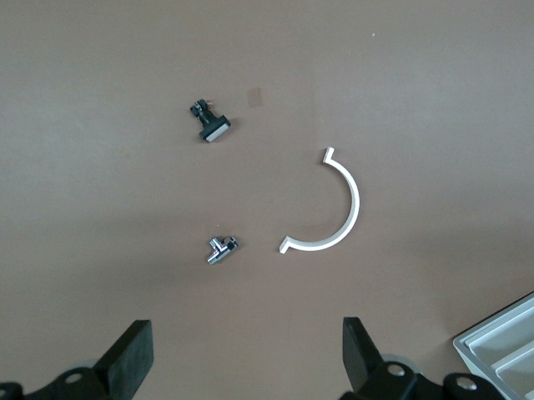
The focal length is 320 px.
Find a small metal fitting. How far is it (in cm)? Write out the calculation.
Position in the image: (221, 249)
Endpoints: (212, 238), (226, 256)
Size in the image = sqrt((226 - 212)^2 + (256 - 238)^2) = 23 px
Real size: about 3.8 cm
Distance from the camera = focal length * real size / size in the image = 320 * 3.8 / 23 = 52.9 cm
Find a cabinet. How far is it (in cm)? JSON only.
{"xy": [501, 354], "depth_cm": 55.3}
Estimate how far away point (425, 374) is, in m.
0.601
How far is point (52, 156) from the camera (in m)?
0.539
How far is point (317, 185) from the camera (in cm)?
54.8
